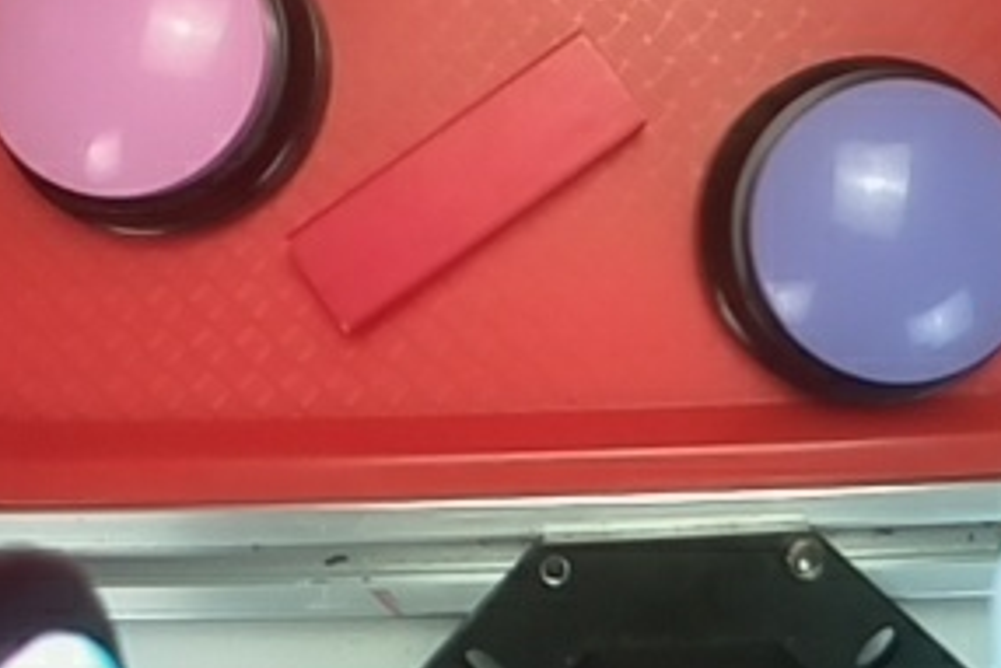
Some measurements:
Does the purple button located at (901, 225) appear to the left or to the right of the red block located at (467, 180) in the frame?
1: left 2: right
2: right
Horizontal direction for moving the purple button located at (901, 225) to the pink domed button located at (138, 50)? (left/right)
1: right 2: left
2: left
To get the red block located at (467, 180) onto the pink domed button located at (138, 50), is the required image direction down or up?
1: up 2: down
1: up
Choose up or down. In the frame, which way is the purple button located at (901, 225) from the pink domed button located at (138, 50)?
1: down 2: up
1: down
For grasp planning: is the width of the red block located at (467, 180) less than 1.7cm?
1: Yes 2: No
2: No
